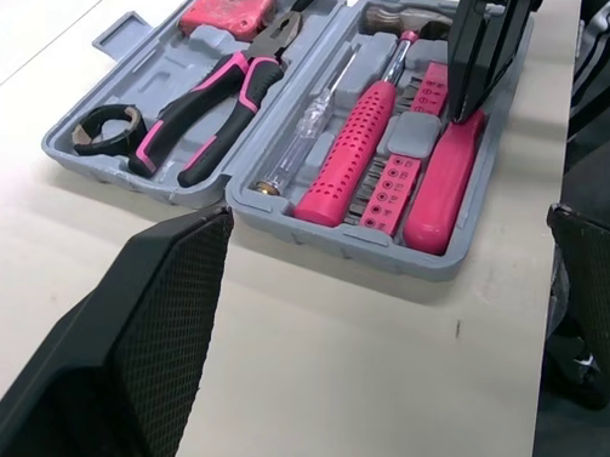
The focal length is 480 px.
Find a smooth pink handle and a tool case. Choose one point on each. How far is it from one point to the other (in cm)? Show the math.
Smooth pink handle: pixel (448, 180), depth ≈ 22.5 cm
Tool case: pixel (164, 70), depth ≈ 32.8 cm
Gap in the image plane ≈ 19.2 cm
Depth gap = 32.8 - 22.5 = 10.3 cm
Total distance = √(gap in the image plane² + depth gap²) = √(19.2² + 10.3²) = 21.8 cm
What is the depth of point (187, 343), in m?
0.078
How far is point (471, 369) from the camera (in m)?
0.187
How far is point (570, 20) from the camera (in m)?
0.333
